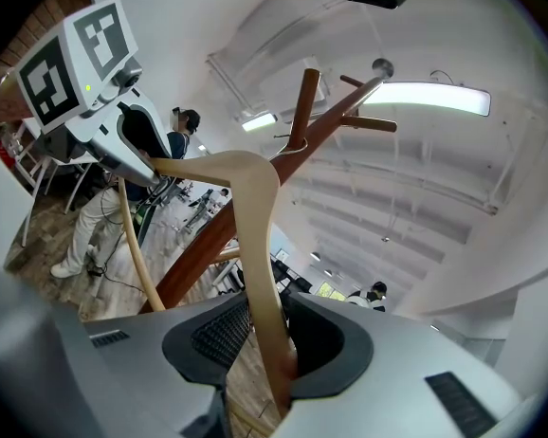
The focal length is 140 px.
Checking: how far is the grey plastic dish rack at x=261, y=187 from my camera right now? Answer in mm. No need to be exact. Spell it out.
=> not in this picture
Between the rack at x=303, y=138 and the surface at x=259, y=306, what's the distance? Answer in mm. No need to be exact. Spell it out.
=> one hundred seventy-three millimetres
